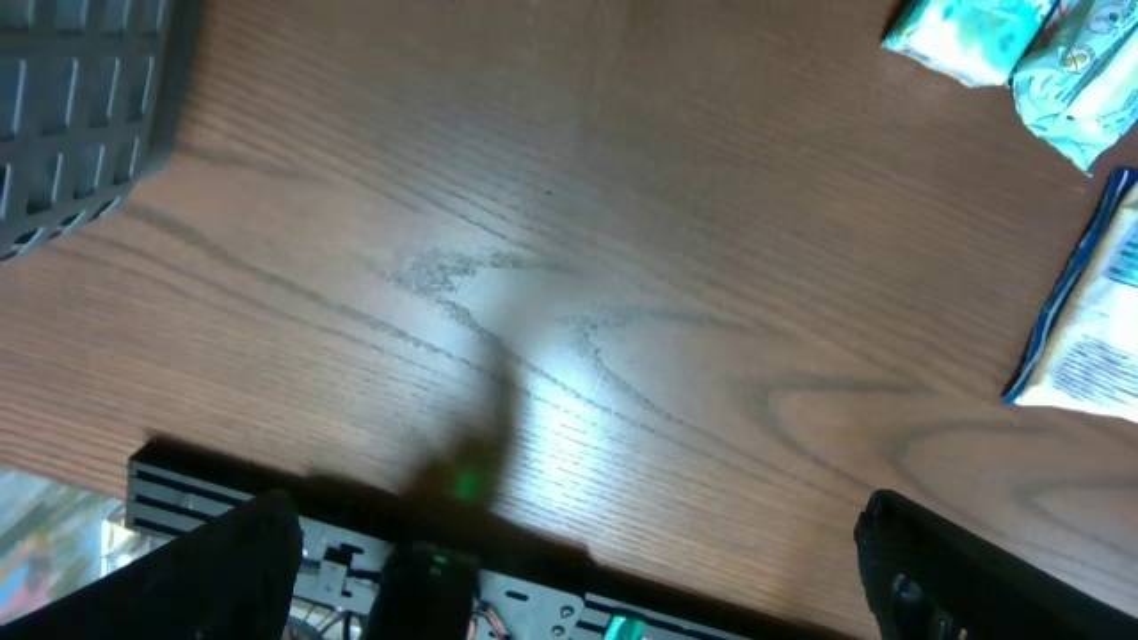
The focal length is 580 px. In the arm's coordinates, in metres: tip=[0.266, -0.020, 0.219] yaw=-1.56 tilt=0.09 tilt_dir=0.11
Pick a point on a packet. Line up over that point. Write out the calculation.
Packet: at (966, 36)
Where the gripper would land: (576, 228)
Offset right in the image ≈ 0.164 m
Offset up in the image ≈ 0.092 m
Image right, in the arm's axes = (cos(yaw), sin(yaw)) = (cos(-1.56), sin(-1.56)) = (0.011, -1.000)
Image up, in the arm's axes = (-sin(yaw), cos(yaw)) = (1.000, 0.011)
Move = offset right × image right + offset up × image up = 0.164 × (0.011, -1.000) + 0.092 × (1.000, 0.011) = (0.094, -0.163) m
Goal = tip + move = (0.266, -0.020) + (0.094, -0.163) = (0.360, -0.183) m
Length of the move = √(0.094² + (-0.163)²) = 0.188 m
Lined up to begin with (within 0.02 m)? 0.188 ≥ 0.02, so no
